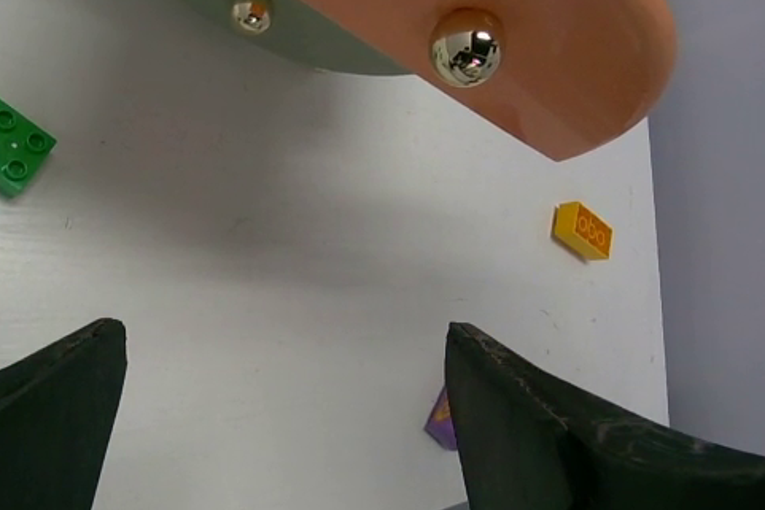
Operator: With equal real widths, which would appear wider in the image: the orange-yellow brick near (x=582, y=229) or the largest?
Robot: the largest
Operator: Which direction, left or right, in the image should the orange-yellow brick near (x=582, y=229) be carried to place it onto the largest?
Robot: left
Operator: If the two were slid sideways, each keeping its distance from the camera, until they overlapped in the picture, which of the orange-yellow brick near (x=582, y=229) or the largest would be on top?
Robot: the largest
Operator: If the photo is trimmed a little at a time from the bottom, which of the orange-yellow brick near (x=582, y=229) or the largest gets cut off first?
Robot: the orange-yellow brick
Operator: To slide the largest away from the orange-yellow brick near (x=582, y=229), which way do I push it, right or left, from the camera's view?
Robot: left
